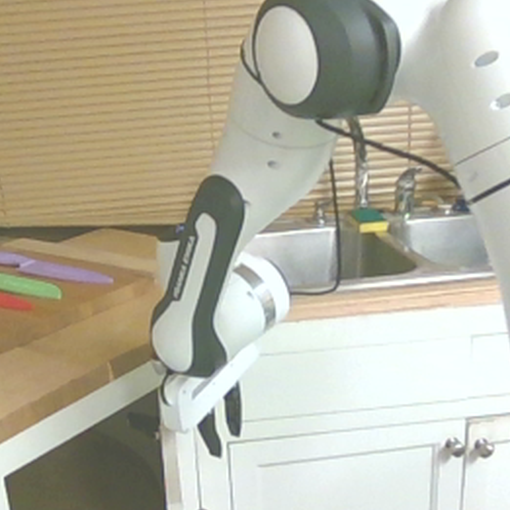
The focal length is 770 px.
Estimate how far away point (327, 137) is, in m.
0.718
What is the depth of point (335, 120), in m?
0.706
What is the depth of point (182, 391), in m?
0.995
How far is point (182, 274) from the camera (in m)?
0.817
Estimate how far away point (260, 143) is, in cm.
72.0
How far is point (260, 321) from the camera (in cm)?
89.6
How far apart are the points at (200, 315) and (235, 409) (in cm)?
32.9
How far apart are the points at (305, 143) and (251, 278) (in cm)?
21.4
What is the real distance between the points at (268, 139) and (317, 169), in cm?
6.3
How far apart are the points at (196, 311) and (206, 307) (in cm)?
1.6
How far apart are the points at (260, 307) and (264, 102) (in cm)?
26.5
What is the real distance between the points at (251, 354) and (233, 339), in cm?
24.9
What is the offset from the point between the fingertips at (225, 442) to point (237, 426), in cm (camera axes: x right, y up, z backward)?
1.7, 2.3, -0.4
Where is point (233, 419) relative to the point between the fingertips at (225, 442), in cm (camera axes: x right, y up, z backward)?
1.1, 3.5, 0.1
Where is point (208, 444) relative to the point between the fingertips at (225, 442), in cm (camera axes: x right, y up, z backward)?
-2.6, 0.2, 3.1
